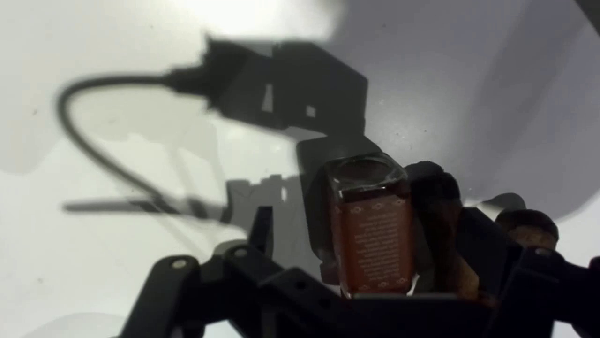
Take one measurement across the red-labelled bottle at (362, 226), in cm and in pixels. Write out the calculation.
Real size ≈ 4.7 cm
Opposite edges: (331, 232), (412, 219)
Size in pixels = √((412 − 331)² + (232 − 219)²) = 82 px
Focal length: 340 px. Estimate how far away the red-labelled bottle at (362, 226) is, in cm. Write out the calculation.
Depth = focal length × real size / size in pixels = 340 × 4.7 / 82 = 19.5 cm
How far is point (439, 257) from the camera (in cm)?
20.3
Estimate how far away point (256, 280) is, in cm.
9.8
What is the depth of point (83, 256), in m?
0.230
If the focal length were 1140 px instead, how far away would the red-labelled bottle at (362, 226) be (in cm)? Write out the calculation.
Depth = focal length × real size / size in pixels = 1140 × 4.7 / 82 = 65.3 cm
